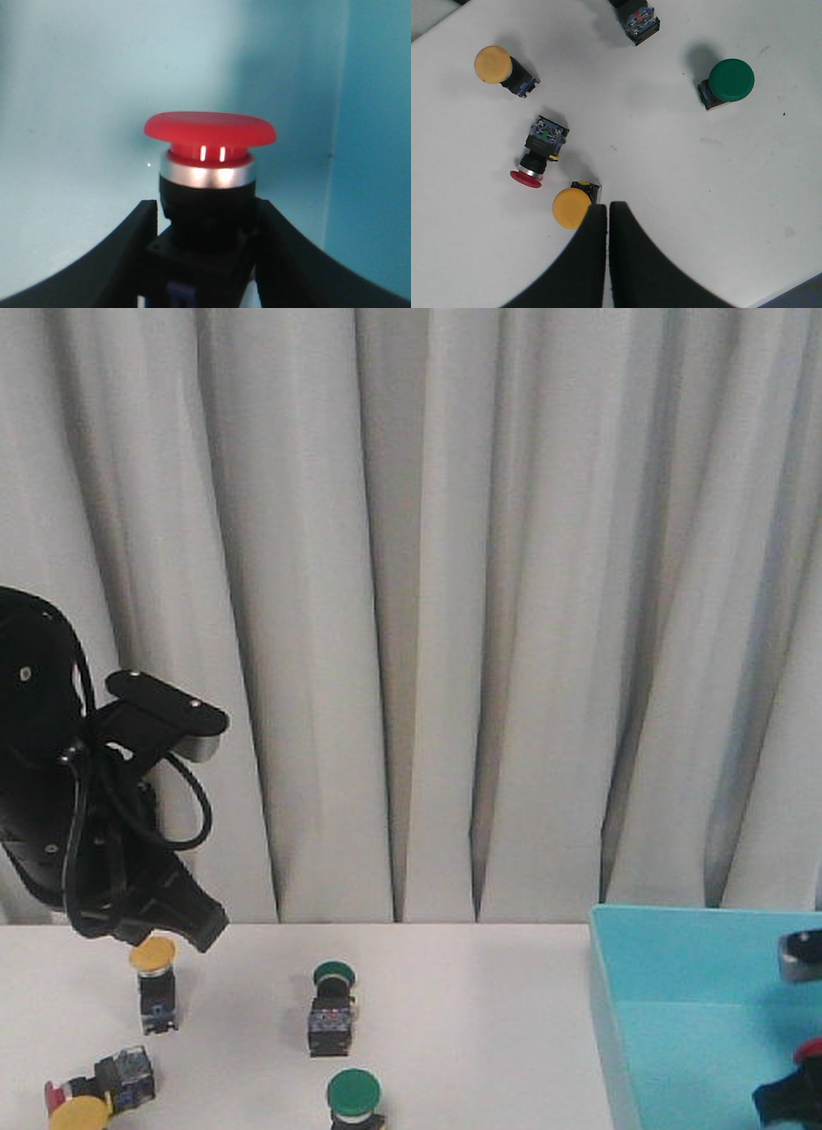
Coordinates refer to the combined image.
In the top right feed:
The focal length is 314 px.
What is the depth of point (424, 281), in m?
0.415
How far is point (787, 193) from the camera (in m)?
0.347
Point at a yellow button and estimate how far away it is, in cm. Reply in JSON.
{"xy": [571, 208], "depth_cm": 30.2}
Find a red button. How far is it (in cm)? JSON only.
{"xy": [531, 168], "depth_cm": 34.5}
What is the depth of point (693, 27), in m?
0.364
